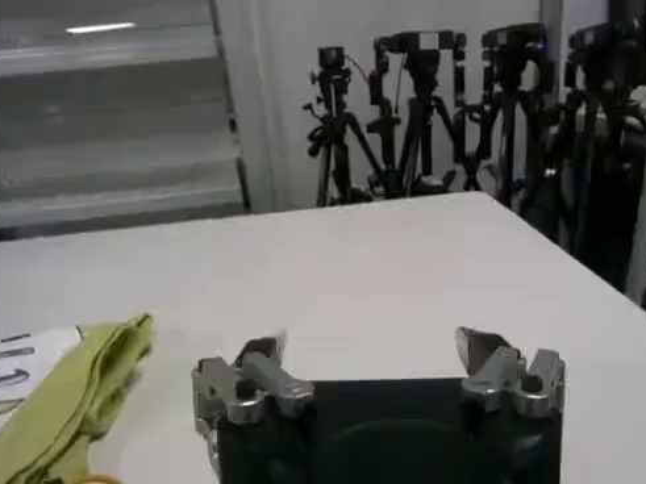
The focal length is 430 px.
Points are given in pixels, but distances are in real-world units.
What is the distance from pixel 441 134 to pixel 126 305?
116.3cm

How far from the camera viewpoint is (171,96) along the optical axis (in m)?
1.43

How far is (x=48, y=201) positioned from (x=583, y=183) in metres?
1.58

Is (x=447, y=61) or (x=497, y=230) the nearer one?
(x=497, y=230)

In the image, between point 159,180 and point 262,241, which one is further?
point 159,180

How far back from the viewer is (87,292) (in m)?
0.54

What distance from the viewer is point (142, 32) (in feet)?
4.57

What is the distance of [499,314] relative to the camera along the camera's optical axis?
1.298ft

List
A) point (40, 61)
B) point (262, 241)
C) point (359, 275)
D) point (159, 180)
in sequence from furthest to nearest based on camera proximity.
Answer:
1. point (159, 180)
2. point (40, 61)
3. point (262, 241)
4. point (359, 275)

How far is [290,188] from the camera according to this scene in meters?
1.74

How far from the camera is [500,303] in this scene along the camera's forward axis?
413 mm

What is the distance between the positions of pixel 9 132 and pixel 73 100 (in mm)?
238

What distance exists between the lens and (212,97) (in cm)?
142.5

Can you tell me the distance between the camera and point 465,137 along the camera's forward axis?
1386 mm

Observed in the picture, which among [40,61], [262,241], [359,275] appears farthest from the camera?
[40,61]

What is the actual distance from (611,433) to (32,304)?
1.946 ft

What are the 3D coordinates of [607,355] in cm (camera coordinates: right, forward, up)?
(23.1, 32.5, -9.2)

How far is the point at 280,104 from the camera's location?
1.63 metres

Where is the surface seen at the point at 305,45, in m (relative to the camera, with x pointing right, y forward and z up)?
(-0.059, 1.573, 0.712)

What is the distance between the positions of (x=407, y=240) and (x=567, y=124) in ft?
3.33

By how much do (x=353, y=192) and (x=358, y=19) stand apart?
743 mm

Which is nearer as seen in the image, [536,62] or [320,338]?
[320,338]

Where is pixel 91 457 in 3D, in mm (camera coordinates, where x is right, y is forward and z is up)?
(-160, 309, -149)
